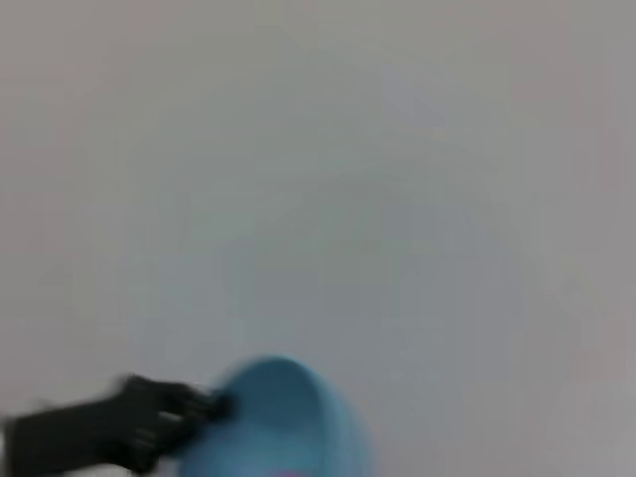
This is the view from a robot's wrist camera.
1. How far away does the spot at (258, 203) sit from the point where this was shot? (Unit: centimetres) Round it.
The spot at (258, 203) is at a depth of 54 centimetres.
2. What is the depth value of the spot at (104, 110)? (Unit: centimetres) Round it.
The spot at (104, 110) has a depth from the camera of 60 centimetres.
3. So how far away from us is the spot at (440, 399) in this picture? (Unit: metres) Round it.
The camera is separated from the spot at (440, 399) by 0.52 metres.
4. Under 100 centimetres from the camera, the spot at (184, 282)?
yes
